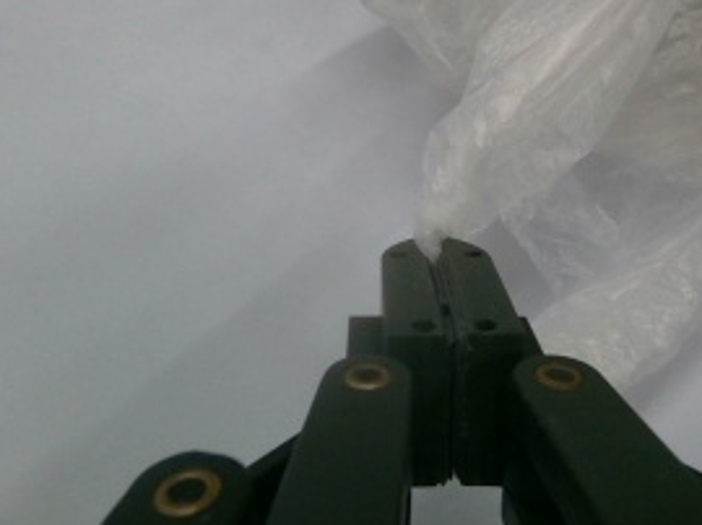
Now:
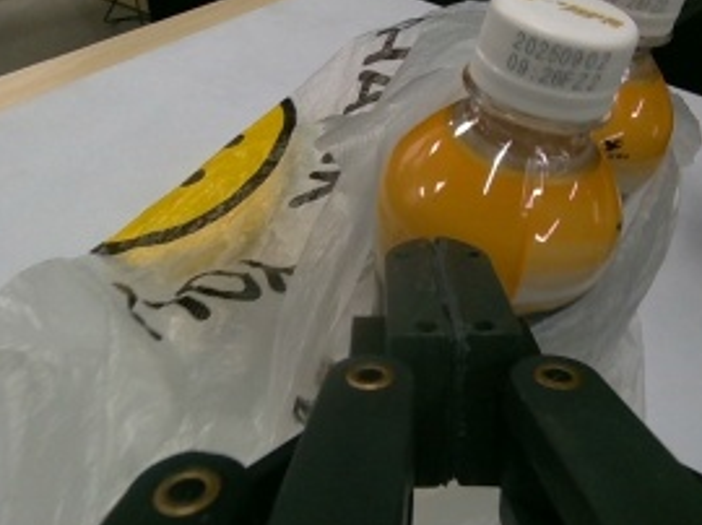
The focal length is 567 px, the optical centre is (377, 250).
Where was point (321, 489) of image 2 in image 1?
on the gripper
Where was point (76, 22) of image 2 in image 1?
out of view
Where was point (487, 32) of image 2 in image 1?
out of view
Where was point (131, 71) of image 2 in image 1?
out of view
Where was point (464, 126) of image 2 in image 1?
out of view
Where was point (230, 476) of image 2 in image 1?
on the gripper
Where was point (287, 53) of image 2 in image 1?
out of view
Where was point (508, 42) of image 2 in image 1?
out of view
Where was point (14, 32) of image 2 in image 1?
out of view
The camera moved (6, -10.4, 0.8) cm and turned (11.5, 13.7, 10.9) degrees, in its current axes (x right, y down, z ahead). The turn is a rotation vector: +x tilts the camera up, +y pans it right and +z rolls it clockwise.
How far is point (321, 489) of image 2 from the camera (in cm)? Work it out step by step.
Match in image 1: it moves with the camera, so can't triangulate
Estimated depth ≈ 5.4 cm
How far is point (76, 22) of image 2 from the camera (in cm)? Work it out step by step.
Match in image 1: out of view, so can't triangulate
Estimated depth ≈ 185.1 cm
